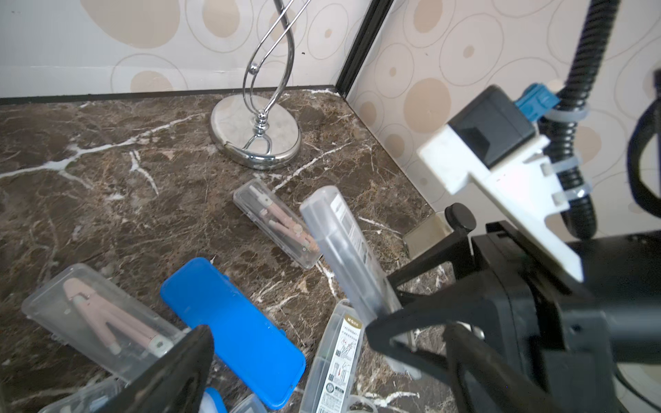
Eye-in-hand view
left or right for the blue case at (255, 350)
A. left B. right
A.
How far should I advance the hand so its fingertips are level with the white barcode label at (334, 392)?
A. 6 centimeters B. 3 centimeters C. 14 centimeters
A.
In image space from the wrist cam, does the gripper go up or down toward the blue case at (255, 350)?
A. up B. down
B.
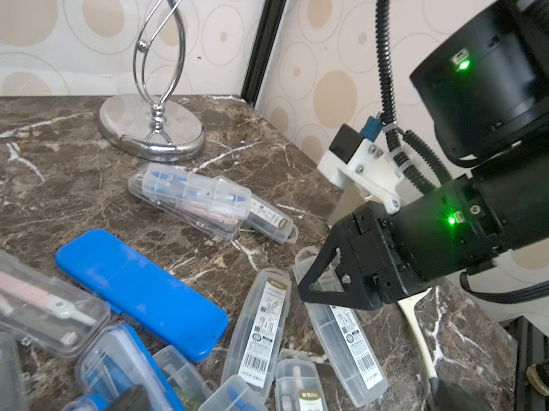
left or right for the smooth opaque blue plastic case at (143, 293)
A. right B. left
B.
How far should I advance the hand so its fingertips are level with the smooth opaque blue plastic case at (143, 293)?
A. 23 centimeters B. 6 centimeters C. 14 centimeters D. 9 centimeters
C.
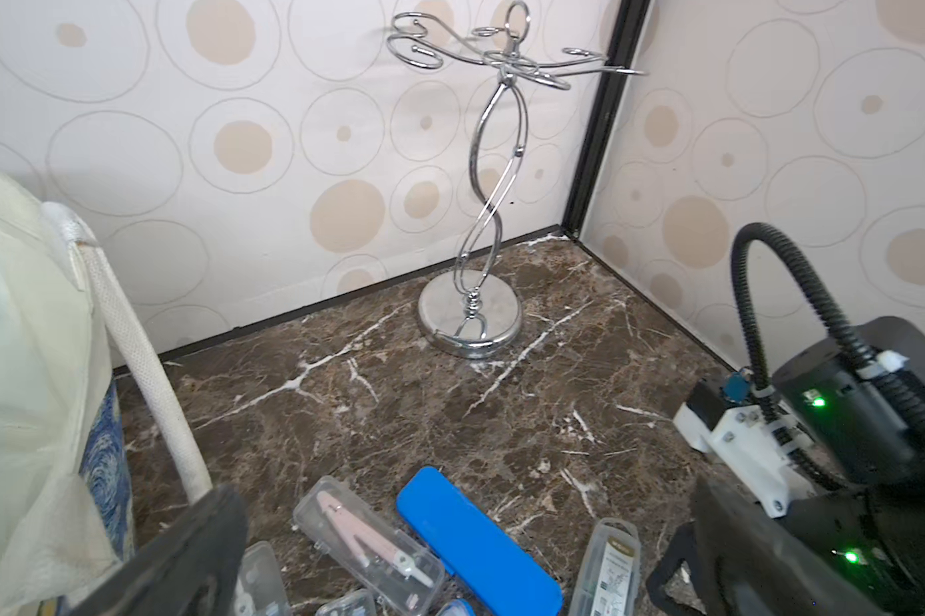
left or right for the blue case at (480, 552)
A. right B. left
A.
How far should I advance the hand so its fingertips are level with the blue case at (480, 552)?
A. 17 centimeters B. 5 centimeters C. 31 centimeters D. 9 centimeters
A.
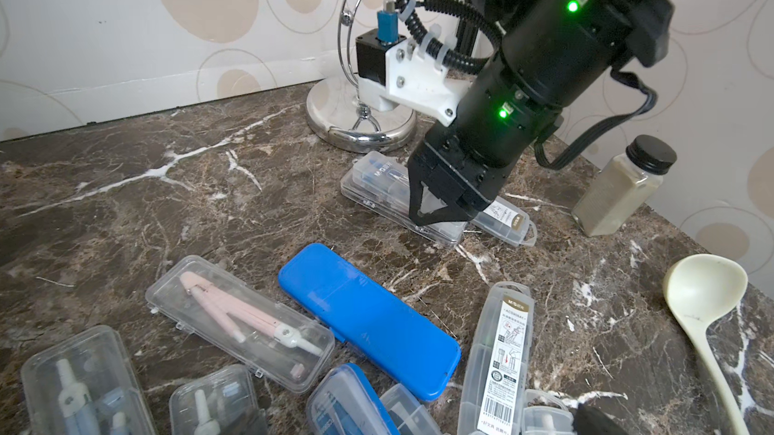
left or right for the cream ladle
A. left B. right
B.
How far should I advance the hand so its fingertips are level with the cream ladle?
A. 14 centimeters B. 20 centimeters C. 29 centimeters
B.
